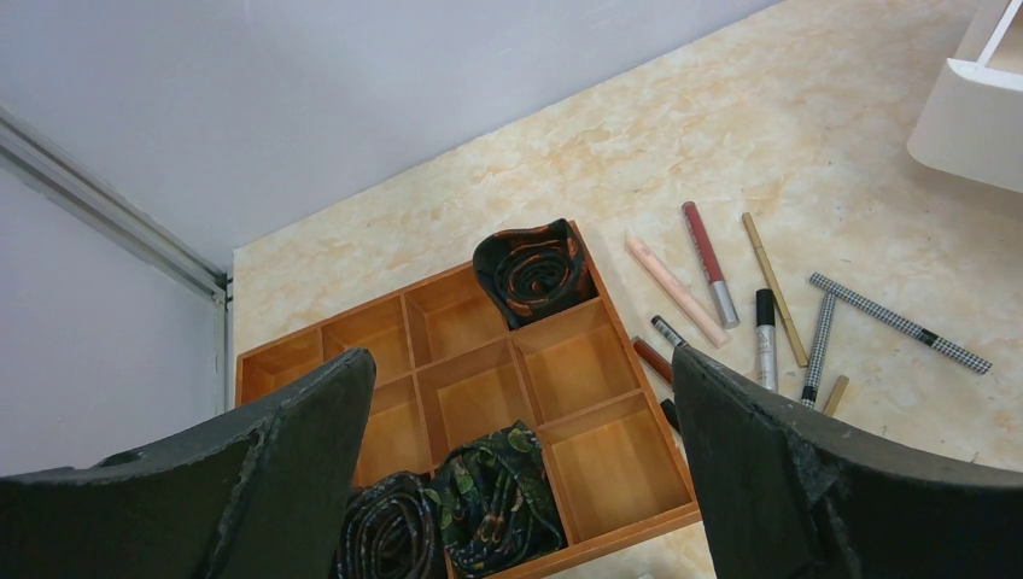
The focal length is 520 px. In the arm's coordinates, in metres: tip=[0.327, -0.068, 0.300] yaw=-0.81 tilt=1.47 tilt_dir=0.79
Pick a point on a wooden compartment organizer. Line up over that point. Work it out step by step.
Wooden compartment organizer: at (474, 376)
Where the gripper would land: (626, 529)
Gap right in the picture ≈ -0.119 m
Gap up in the picture ≈ 0.131 m
Picture right, in the arm's axes = (cos(yaw), sin(yaw)) = (cos(-0.81), sin(-0.81)) = (0.689, -0.724)
Picture up, in the arm's axes = (-sin(yaw), cos(yaw)) = (0.724, 0.689)
Move = gap right * picture right + gap up * picture up = -0.119 * (0.689, -0.724) + 0.131 * (0.724, 0.689) = (0.013, 0.176) m
Target = tip + move = (0.327, -0.068) + (0.013, 0.176) = (0.340, 0.108) m
Distance to move = sqrt(0.013^2 + 0.176^2) = 0.176 m
Lined up already (within 0.02 m)? 0.176 >= 0.02, so no
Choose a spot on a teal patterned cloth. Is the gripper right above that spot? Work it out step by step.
Teal patterned cloth: at (487, 489)
Where the gripper would land: (626, 529)
Gap right in the picture ≈ -0.082 m
Gap up in the picture ≈ 0.018 m
Picture right, in the arm's axes = (cos(yaw), sin(yaw)) = (cos(-0.81), sin(-0.81)) = (0.689, -0.724)
Picture up, in the arm's axes = (-sin(yaw), cos(yaw)) = (0.724, 0.689)
Move = gap right * picture right + gap up * picture up = -0.082 * (0.689, -0.724) + 0.018 * (0.724, 0.689) = (-0.043, 0.072) m
Target = tip + move = (0.327, -0.068) + (-0.043, 0.072) = (0.284, 0.004) m
Distance to move = sqrt((-0.043)^2 + 0.072^2) = 0.084 m
Lined up (within 0.02 m)? 0.084 >= 0.02, so no
